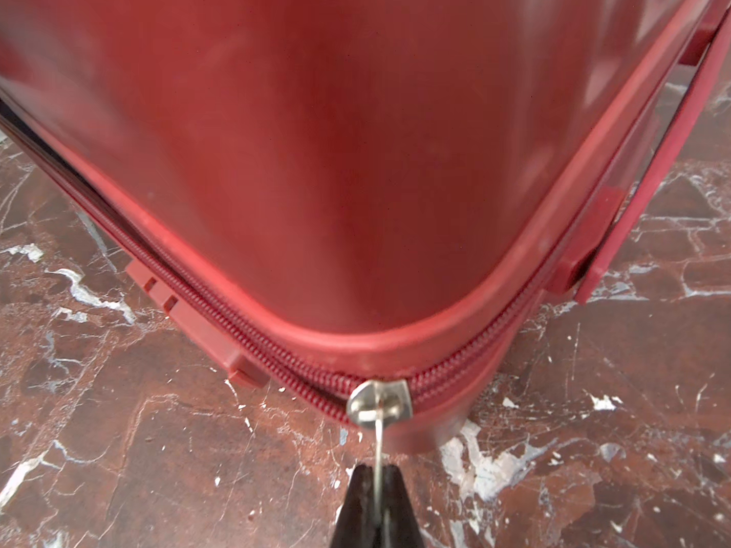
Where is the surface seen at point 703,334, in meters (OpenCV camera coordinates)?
(0.197, 0.033, 0.195)

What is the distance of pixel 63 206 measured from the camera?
0.368 m

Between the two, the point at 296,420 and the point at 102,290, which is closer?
the point at 296,420

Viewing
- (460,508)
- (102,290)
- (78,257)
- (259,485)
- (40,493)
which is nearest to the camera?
(460,508)

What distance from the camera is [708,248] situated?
0.220 m

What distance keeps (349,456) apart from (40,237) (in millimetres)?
370

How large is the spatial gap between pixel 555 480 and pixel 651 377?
0.259ft

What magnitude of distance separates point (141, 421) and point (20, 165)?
15.36 inches

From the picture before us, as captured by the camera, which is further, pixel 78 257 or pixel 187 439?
pixel 78 257

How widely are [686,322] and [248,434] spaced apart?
0.892ft

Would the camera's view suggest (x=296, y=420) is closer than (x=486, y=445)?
No

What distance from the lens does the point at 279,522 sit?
0.610ft

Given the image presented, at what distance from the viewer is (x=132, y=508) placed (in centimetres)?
20.4

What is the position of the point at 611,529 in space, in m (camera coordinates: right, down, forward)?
(0.118, 0.114, 0.159)

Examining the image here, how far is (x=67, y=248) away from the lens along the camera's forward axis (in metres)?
0.333

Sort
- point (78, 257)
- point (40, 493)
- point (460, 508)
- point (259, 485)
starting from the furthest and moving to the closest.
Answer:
point (78, 257)
point (40, 493)
point (259, 485)
point (460, 508)

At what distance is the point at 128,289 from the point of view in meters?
0.292

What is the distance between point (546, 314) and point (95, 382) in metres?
0.317

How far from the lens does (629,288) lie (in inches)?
8.51

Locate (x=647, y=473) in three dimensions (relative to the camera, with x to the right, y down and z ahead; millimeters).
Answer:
(142, 93, 167)

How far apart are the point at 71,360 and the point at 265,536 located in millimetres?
201

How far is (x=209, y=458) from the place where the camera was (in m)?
0.211

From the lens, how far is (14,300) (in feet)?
1.019
